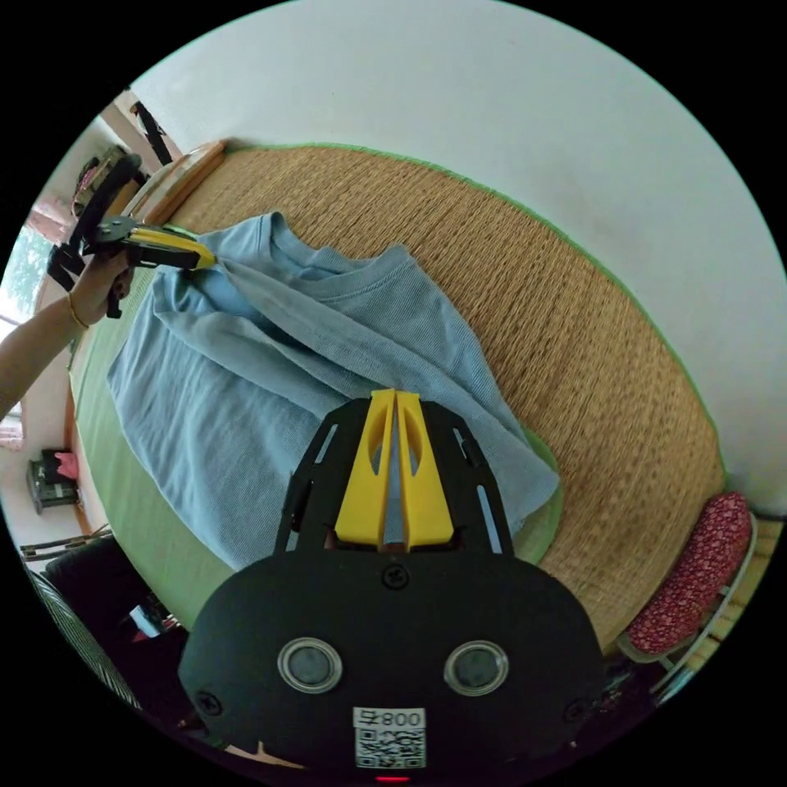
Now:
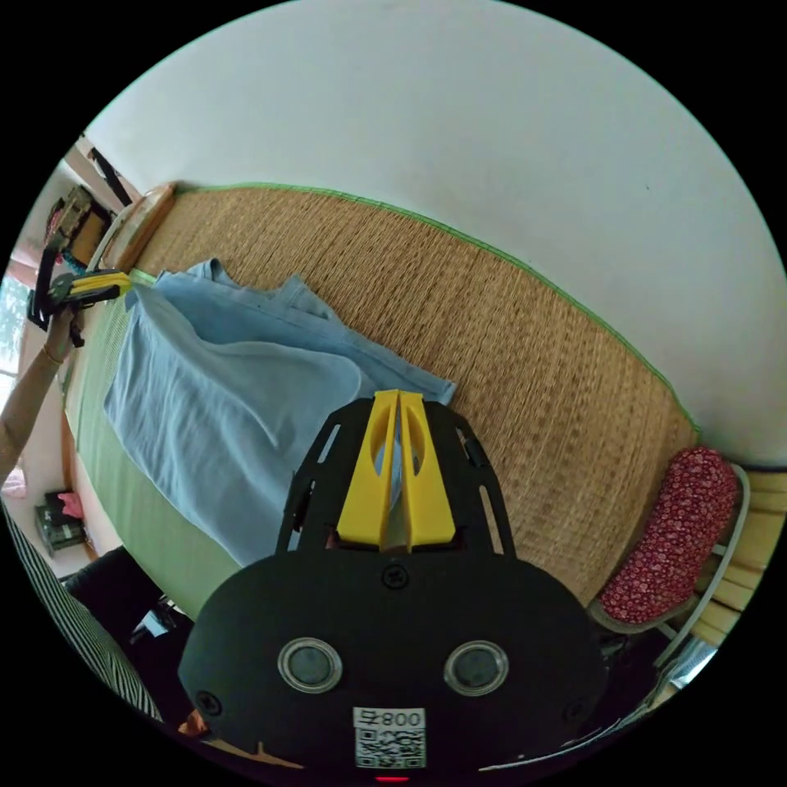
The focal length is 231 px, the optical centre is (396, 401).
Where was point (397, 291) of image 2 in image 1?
[522, 293]
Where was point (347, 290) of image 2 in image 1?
[463, 279]
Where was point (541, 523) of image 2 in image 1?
[610, 562]
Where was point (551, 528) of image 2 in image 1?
[615, 567]
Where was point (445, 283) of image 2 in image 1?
[568, 295]
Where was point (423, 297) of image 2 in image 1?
[548, 307]
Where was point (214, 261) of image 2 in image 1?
[275, 215]
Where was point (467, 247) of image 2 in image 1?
[584, 262]
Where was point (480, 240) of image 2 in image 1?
[594, 257]
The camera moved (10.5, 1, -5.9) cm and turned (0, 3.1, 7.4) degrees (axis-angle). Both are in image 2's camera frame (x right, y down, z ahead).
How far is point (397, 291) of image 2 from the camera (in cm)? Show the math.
Match in image 1: (522, 293)
Lens distortion: too large to triangulate
Estimated depth ≈ 27.5 cm
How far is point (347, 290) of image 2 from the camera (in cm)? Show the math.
Match in image 1: (463, 279)
Lens distortion: too large to triangulate
Estimated depth ≈ 27.6 cm
